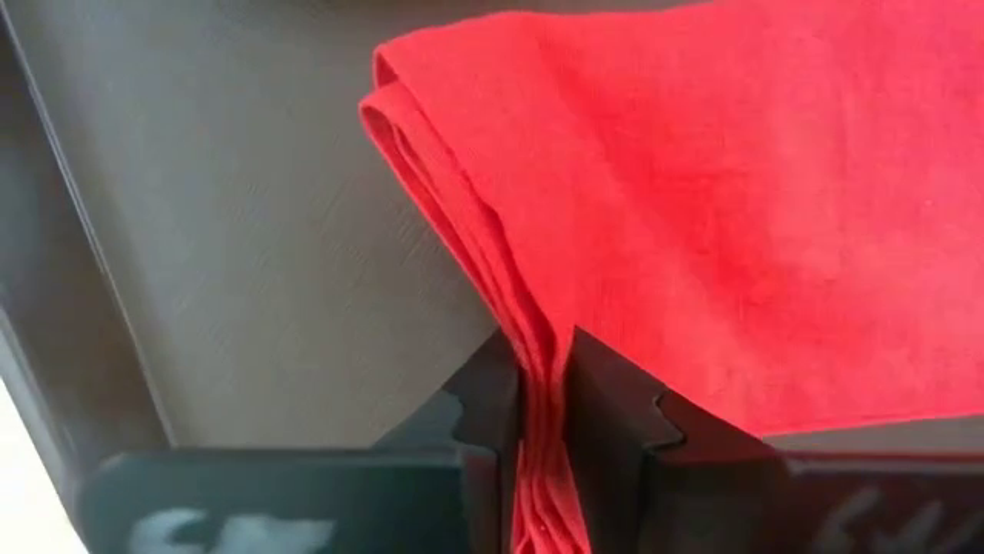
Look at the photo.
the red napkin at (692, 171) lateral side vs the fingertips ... right
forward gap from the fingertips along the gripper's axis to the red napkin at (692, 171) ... 2 centimeters
